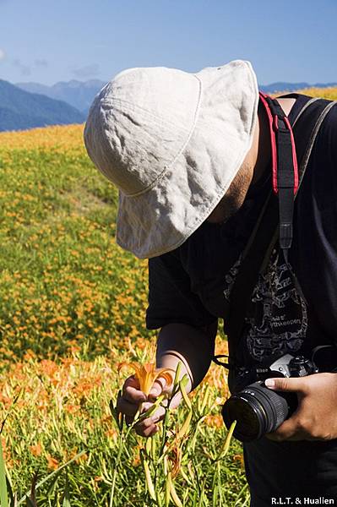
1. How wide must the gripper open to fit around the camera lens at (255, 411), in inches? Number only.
3.7
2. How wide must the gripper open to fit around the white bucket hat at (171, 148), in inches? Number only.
11.4
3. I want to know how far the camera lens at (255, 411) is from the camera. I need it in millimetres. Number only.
1465
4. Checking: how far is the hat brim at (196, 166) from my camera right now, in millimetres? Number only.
1511
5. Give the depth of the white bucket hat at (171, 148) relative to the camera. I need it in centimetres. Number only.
149.8
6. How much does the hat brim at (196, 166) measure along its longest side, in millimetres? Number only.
320
